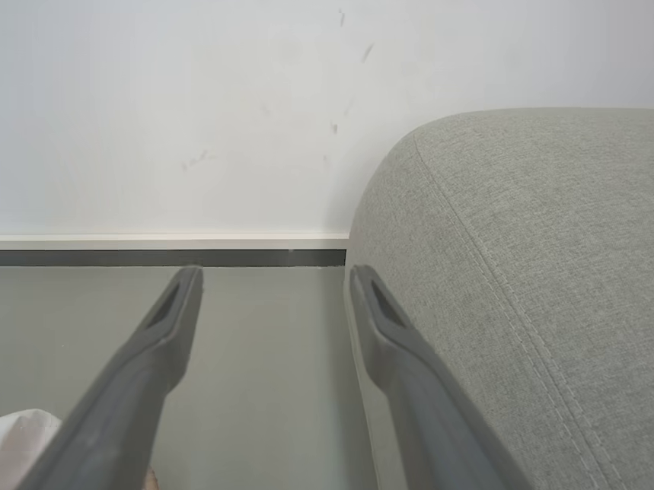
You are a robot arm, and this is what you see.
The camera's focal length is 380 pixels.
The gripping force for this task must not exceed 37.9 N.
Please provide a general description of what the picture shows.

The picture shows two gripper fingers above a plain grey floor, with a grey fabric-covered piece of furniture to the right, a marked white wall behind, and part of a white item at the lower left.

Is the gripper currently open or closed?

The gripper is open.

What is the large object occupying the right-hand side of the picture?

A piece of grey upholstered furniture

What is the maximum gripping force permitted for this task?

37.9 N

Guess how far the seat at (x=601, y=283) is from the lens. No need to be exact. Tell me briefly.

Roughly 18cm.

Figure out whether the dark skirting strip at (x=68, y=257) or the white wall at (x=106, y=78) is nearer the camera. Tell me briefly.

The white wall is nearer the lens.

